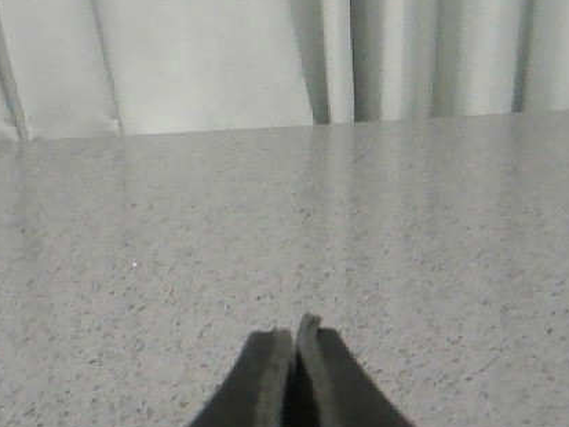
Query: Depth of pixel (x=544, y=422) from the viewer in meters?
Result: 0.250
Query: Is pixel (x=404, y=225) further away from the camera than pixel (x=25, y=327)?
Result: yep
Query: which one is more distant pixel (x=368, y=387) or pixel (x=50, y=109)
Result: pixel (x=50, y=109)
Query: Let me know how far beyond pixel (x=318, y=364) pixel (x=153, y=289) sits along the viewing direction. (in meters)
Result: 0.258
